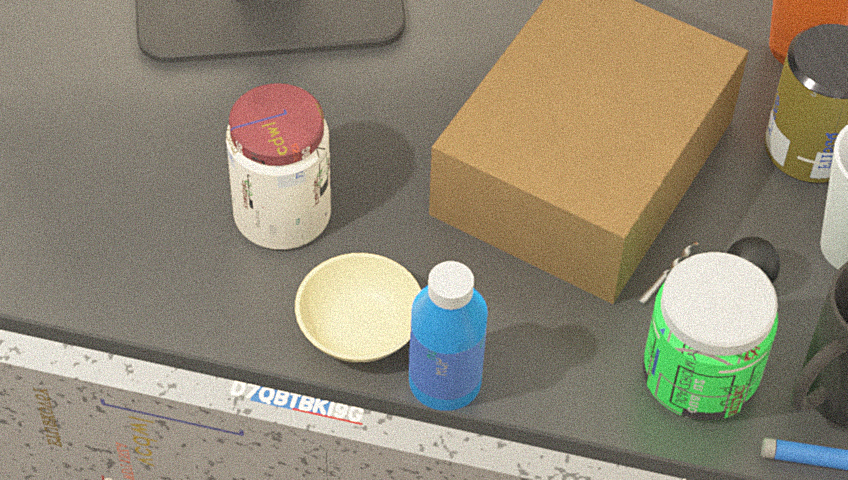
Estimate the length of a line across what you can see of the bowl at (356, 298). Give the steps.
Actual size ≈ 8.2 cm
Opposite edges: (343, 359), (367, 254)
Size in the image = √((367 - 343)² + (359 - 254)²) = 108 px
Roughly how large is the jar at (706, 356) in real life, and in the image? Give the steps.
Actual size ≈ 12.1 cm
Opposite edges: (693, 418), (729, 254)
Size in the image = √((729 - 693)² + (418 - 254)²) = 168 px
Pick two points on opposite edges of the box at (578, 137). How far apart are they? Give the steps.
Actual size ≈ 22.4 cm
Opposite edges: (505, 251), (660, 12)
Size in the image = √((660 - 505)² + (251 - 12)²) = 285 px
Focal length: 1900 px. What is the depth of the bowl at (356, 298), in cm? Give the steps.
Depth = focal length × actual size / size in the image = 1900 × 8.2 / 108 = 144.3 cm
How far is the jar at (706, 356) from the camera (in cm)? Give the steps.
Depth = focal length × actual size / size in the image = 1900 × 12.1 / 168 = 136.8 cm
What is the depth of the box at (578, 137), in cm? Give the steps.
Depth = focal length × actual size / size in the image = 1900 × 22.4 / 285 = 149.3 cm
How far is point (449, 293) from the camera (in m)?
1.261
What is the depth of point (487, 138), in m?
1.393
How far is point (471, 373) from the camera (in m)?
1.325
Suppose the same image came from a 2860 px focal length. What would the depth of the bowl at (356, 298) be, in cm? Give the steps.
Depth = focal length × actual size / size in the image = 2860 × 8.2 / 108 = 217.1 cm
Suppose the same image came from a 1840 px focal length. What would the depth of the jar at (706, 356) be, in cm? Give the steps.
Depth = focal length × actual size / size in the image = 1840 × 12.1 / 168 = 132.5 cm
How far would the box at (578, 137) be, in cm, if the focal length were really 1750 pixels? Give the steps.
Depth = focal length × actual size / size in the image = 1750 × 22.4 / 285 = 137.5 cm
